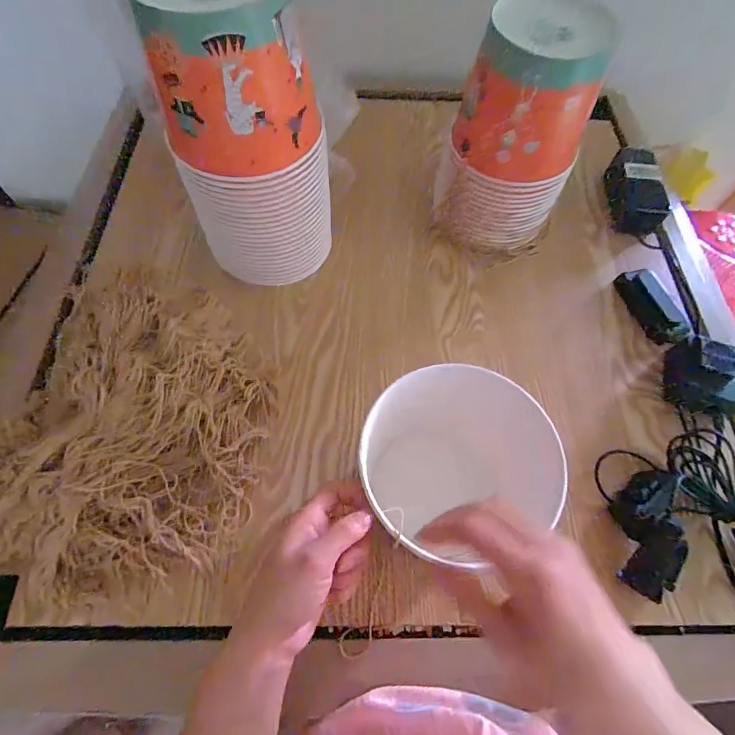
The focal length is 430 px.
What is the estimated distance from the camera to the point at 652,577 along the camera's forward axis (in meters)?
0.420

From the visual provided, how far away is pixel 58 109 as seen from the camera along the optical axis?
727 mm

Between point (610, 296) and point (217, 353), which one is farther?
point (610, 296)

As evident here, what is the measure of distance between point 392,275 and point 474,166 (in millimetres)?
165

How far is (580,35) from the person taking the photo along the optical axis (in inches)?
16.90

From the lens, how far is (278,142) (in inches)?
15.70

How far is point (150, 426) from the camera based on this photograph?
1.426 ft

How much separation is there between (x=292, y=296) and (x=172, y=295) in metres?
0.147

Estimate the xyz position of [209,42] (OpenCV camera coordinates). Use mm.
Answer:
(-119, -244, 318)

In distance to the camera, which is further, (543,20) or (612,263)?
(612,263)

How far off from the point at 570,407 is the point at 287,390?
326 millimetres

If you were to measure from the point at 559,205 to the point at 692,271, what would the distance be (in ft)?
0.706

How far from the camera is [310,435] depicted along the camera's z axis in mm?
492

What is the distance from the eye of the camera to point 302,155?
425 mm

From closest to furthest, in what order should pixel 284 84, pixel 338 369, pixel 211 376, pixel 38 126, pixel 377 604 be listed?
pixel 284 84 → pixel 377 604 → pixel 211 376 → pixel 338 369 → pixel 38 126

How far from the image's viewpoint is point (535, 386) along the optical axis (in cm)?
51.1

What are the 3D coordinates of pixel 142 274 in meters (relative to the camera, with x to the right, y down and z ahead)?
(-0.297, -0.123, 0.568)

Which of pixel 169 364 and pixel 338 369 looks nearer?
pixel 169 364

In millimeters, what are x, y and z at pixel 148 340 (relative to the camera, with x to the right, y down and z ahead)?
(-244, -30, 481)

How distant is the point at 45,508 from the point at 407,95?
0.662m

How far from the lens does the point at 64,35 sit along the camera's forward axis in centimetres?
69.0

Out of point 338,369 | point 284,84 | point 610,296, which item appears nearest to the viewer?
point 284,84

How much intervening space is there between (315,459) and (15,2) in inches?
31.71
